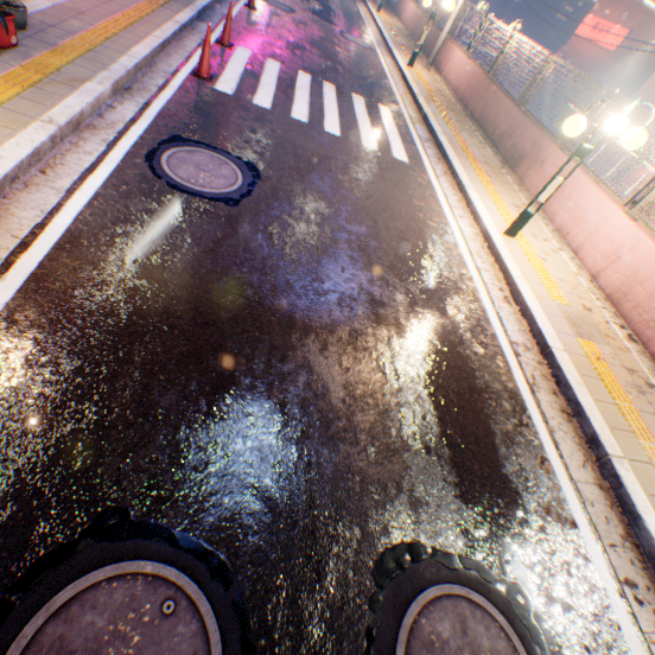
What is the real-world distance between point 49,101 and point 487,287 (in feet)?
20.3

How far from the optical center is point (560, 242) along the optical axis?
7.46m

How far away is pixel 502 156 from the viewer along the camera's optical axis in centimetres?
987

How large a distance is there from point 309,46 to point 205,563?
43.8ft

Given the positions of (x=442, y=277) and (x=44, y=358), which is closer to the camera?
(x=44, y=358)

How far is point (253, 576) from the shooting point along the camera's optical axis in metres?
2.38

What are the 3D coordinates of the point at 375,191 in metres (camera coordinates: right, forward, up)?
(0.82, 6.43, 2.34)

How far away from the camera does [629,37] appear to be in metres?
29.2

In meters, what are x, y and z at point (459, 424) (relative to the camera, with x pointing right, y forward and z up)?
(1.29, 3.81, -0.93)

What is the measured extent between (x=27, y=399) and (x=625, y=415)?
230 inches

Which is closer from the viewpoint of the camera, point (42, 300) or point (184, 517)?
point (184, 517)

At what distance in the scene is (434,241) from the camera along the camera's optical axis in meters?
6.07

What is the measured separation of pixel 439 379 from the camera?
410 cm

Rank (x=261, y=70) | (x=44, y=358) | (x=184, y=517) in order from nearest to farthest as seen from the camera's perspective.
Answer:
(x=184, y=517)
(x=44, y=358)
(x=261, y=70)

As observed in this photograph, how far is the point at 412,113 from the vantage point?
10477mm

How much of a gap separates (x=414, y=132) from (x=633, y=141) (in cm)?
525

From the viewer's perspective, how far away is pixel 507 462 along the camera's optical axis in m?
3.74

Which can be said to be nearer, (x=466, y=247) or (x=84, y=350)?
(x=84, y=350)

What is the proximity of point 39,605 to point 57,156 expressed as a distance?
4.18m

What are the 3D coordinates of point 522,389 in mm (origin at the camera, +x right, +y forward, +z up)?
(2250, 4526, -705)

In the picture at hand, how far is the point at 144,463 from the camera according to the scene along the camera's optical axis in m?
2.52

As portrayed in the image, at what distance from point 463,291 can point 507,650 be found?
12.8 feet

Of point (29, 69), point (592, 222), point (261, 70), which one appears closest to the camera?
point (29, 69)
